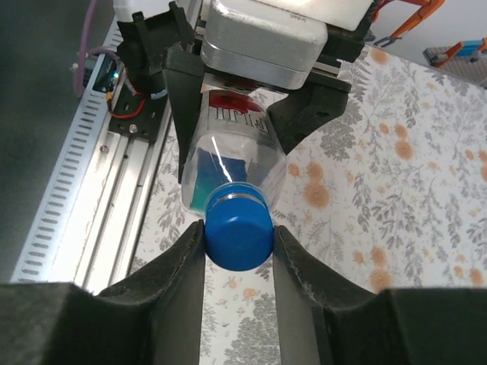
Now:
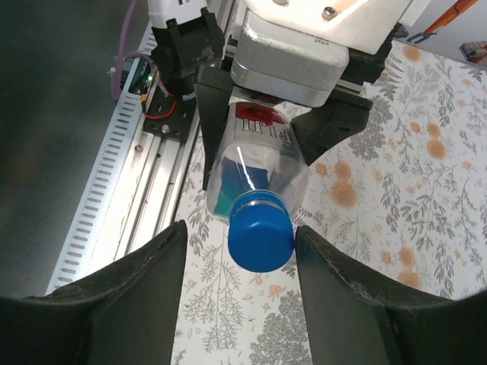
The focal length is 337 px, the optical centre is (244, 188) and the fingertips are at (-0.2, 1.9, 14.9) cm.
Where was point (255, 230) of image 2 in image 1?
[233, 226]
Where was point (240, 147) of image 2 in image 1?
[215, 137]
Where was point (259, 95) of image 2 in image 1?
[233, 82]
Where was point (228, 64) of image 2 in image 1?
[198, 49]
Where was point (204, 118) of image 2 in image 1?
[176, 108]
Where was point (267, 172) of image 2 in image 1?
[244, 163]
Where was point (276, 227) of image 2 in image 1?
[255, 222]
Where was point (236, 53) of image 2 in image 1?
[206, 33]
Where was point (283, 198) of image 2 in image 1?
[262, 190]
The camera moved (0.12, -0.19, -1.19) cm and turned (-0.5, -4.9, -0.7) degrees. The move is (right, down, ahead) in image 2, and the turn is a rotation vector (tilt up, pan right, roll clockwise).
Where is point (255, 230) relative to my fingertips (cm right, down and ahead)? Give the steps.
In image 1: (233, 226)
Lens distortion: small
Without the rotation = (233, 226) rotated by (0.5, 4.9, 0.7) degrees = (261, 223)
Disparity in y = 223 - 230 = -7 px, too small to triangulate
Depth ≈ 14.5 cm
Right of the camera = (x - centre x) · depth / focal length = (255 - 244) · 14.5 / 337 = 0.5 cm
Down from the camera = (y - centre y) · depth / focal length = (230 - 188) · 14.5 / 337 = 1.8 cm
From the fingertips = (right, down, depth) - fingertips = (0.5, 1.8, 14.5) - (-0.2, 1.9, 14.9) = (0.7, -0.1, -0.4) cm
Would the fingertips close on that exact spot? yes
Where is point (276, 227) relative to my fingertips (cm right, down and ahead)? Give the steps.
In image 1: (255, 222)
Lens distortion: small
Without the rotation = (255, 222) rotated by (0.5, 4.9, 0.7) degrees = (284, 220)
Disparity in x = 284 - 276 = 8 px, too small to triangulate
Depth ≈ 14.5 cm
Right of the camera = (x - centre x) · depth / focal length = (276 - 244) · 14.5 / 337 = 1.4 cm
Down from the camera = (y - centre y) · depth / focal length = (227 - 188) · 14.5 / 337 = 1.7 cm
From the fingertips = (right, down, depth) - fingertips = (1.4, 1.7, 14.5) - (-0.2, 1.9, 14.9) = (1.6, -0.2, -0.4) cm
Would the fingertips close on that exact spot? yes
